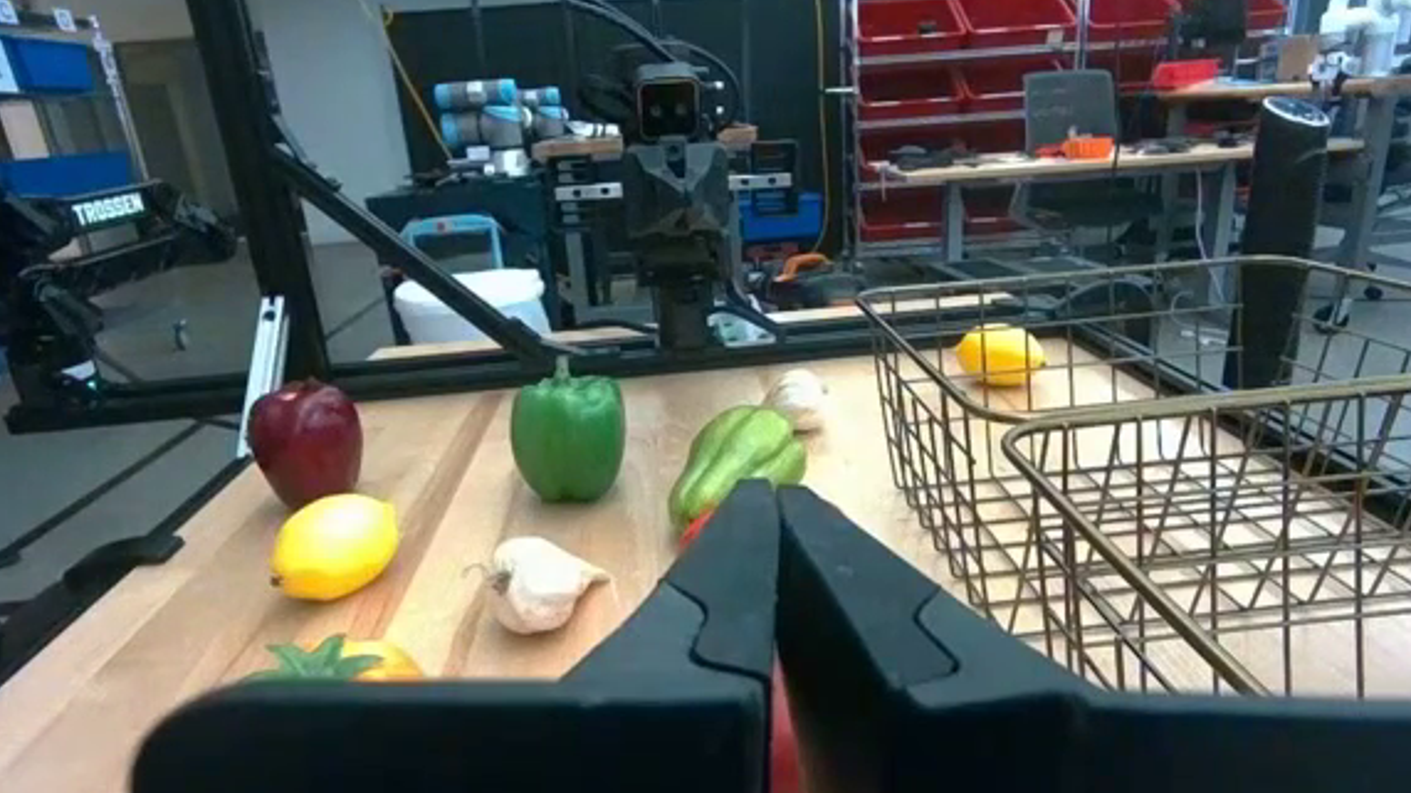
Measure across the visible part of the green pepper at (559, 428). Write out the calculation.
True span ≈ 6.9 cm
Endpoints: (512, 428), (623, 428)
Span in pixels = 623 - 512 = 111 px
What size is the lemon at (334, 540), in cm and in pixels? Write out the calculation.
True span ≈ 5.4 cm
Endpoints: (334, 497), (334, 599)
Span in pixels = 599 - 497 = 102 px
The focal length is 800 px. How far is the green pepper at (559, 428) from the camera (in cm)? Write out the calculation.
Distance from the camera = focal length · true span / span in pixels = 800 · 6.9 / 111 = 49.7 cm
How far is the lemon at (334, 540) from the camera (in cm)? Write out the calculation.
Distance from the camera = focal length · true span / span in pixels = 800 · 5.4 / 102 = 42.4 cm
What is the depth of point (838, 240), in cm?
465.4
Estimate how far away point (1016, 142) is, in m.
4.321
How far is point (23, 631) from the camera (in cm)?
42.8
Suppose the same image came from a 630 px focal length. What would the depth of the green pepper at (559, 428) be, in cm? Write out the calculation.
Distance from the camera = focal length · true span / span in pixels = 630 · 6.9 / 111 = 39.2 cm
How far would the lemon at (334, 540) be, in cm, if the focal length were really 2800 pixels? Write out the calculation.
Distance from the camera = focal length · true span / span in pixels = 2800 · 5.4 / 102 = 148.2 cm
